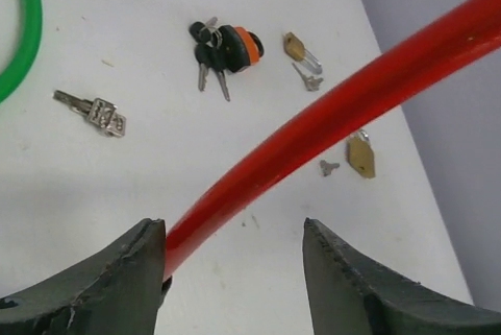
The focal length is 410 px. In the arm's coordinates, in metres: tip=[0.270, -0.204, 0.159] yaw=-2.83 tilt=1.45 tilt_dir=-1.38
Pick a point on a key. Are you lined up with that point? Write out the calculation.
Key: at (100, 112)
Spot straight below the gripper: (68, 294)
Error right in the picture ≈ -0.010 m, ignoring height (the point only appears right of the landing spot because of the viewpoint)
Error up in the picture ≈ 0.122 m
Picture right, in the arm's axes = (cos(yaw), sin(yaw)) = (cos(-2.83), sin(-2.83)) = (-0.952, -0.307)
Picture up, in the arm's axes = (-sin(yaw), cos(yaw)) = (0.307, -0.952)
Move = error right · picture right + error up · picture up = -0.010 · (-0.952, -0.307) + 0.122 · (0.307, -0.952) = (0.047, -0.113) m
New position = tip + move = (0.270, -0.204) + (0.047, -0.113) = (0.317, -0.317) m
Distance to move = √(0.047² + (-0.113)²) = 0.122 m
Lined up (within 0.02 m)? 0.122 ≥ 0.02, so no
